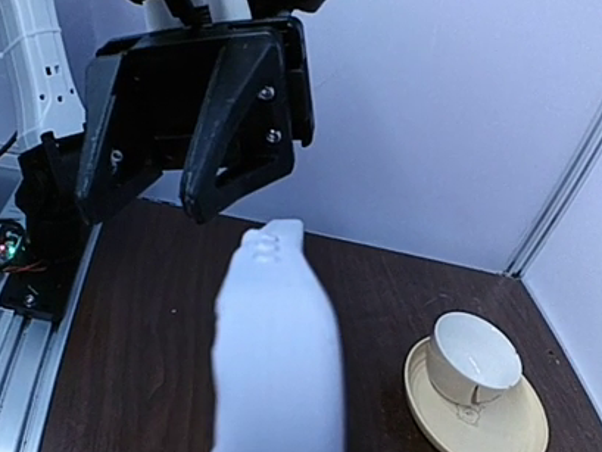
Q1. For this image, determine the depth of the surface at 5,190. [inches] Roughly is fine. Number only.
A1. 22

Q2. For this image, determine the depth of the surface at 152,111. [inches] Roughly is fine. Number only.
A2. 9

Q3. For this image, determine the depth of the surface at 487,84. [inches] Roughly is fine. Number only.
A3. 27

Q4. For this image, determine the depth of the surface at 348,362. [inches] Roughly is fine. Number only.
A4. 21

Q5. For this image, determine the depth of the surface at 108,320. [inches] Roughly is fine. Number only.
A5. 18

Q6. For this image, determine the depth of the surface at 356,252. [inches] Roughly is fine. Number only.
A6. 29

Q7. Find the distance between the surface at 508,440 and the camera. [inches] Roughly is fine. Number only.
A7. 20

Q8. How far would I have to move to get from the surface at 5,190 to the surface at 356,252 in a straight line? [inches] Roughly is fine. Number only.
A8. 20

